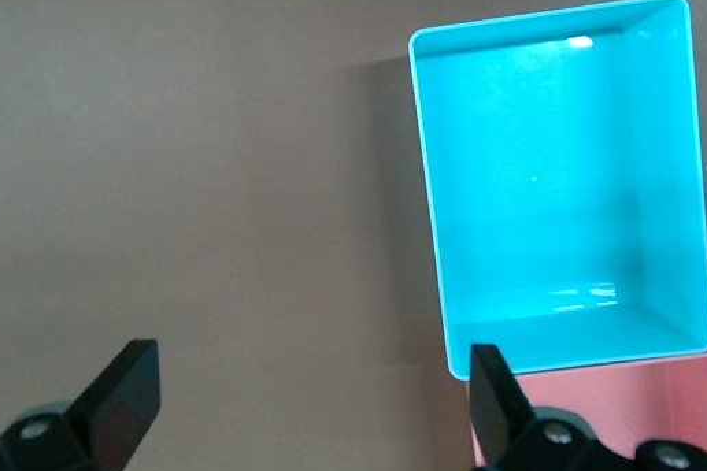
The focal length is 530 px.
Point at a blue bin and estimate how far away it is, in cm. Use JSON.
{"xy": [559, 115], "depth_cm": 55.8}
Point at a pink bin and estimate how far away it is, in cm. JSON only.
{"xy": [681, 399], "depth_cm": 56.5}
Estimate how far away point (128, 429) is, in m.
0.13
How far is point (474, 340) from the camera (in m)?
0.54
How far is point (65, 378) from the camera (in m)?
0.60
